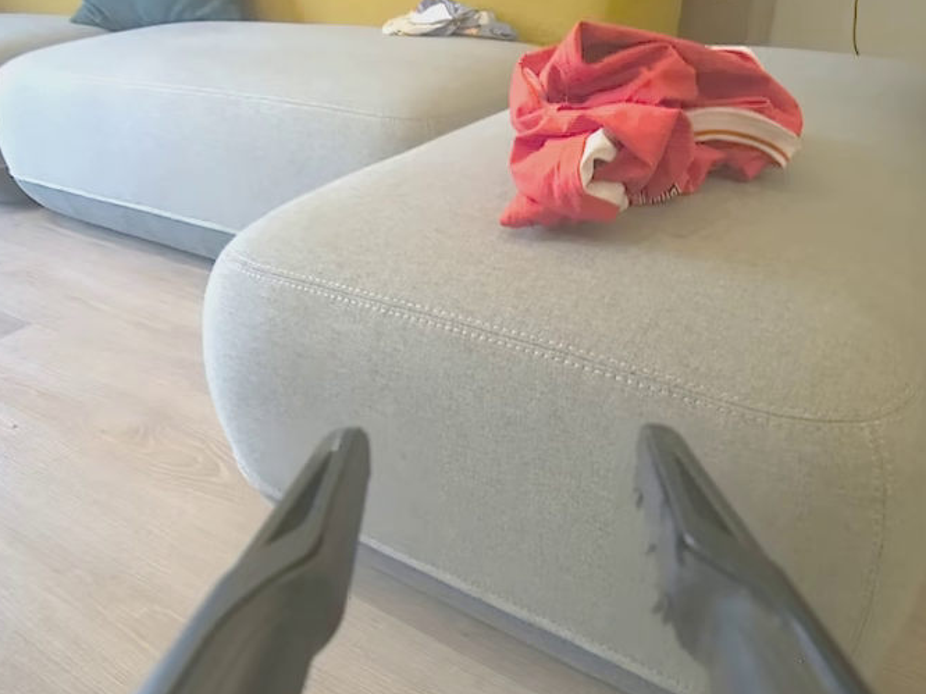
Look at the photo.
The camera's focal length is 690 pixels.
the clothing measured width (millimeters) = 118
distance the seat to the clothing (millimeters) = 147
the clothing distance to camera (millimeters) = 449
